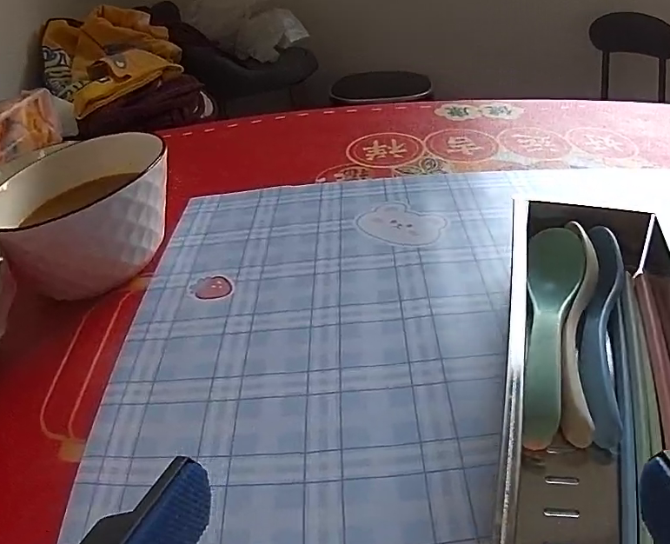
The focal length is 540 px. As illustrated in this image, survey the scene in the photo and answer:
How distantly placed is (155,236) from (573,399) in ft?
0.954

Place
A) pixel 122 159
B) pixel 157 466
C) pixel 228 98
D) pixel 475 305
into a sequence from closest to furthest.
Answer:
pixel 157 466
pixel 475 305
pixel 122 159
pixel 228 98

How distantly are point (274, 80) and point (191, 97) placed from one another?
0.256 m

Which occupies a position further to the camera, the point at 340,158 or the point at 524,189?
the point at 340,158

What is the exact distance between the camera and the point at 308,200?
423 millimetres

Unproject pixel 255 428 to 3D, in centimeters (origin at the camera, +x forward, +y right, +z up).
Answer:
(24.2, -3.9, -7.2)

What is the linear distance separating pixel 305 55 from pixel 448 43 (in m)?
0.370

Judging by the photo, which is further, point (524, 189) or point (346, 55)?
point (346, 55)

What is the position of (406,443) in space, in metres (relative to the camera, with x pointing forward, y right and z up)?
(0.225, 0.030, -0.075)

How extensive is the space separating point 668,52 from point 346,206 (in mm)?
1179

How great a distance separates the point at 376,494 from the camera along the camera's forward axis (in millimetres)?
205

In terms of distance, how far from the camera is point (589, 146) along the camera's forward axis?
0.474 metres

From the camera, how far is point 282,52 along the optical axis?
1.060m

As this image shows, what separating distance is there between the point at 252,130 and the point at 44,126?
306 mm

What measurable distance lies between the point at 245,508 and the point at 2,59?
0.847 m

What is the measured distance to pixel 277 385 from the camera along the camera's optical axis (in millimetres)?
264

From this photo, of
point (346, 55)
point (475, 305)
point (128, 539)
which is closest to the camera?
point (128, 539)

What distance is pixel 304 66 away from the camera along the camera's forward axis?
42.25 inches

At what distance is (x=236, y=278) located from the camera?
1.132 feet

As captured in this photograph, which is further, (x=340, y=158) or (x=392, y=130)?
(x=392, y=130)

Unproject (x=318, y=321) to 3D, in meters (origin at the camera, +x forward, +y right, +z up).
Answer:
(0.301, -0.009, -0.028)

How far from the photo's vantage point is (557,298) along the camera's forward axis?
0.257 metres

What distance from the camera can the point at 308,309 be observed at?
0.310 meters
